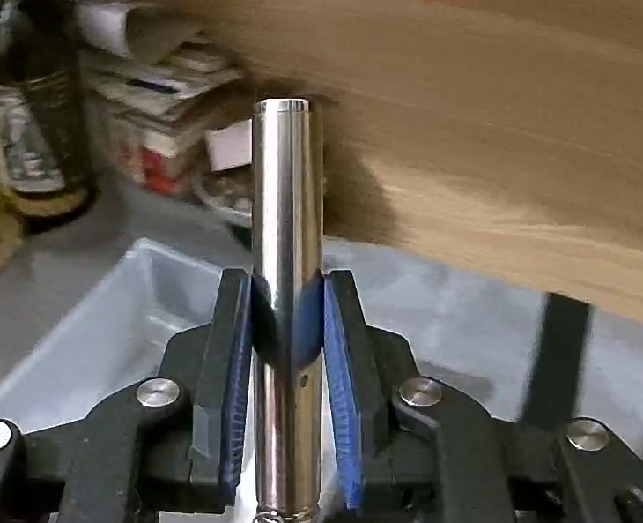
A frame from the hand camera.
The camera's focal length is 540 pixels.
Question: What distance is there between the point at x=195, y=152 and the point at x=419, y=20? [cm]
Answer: about 20.9 cm

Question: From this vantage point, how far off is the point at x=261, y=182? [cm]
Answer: about 11.6 cm

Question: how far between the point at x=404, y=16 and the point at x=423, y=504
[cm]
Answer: about 38.3 cm

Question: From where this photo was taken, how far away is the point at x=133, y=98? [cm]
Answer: about 37.7 cm

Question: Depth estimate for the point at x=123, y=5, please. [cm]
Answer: about 34.7 cm

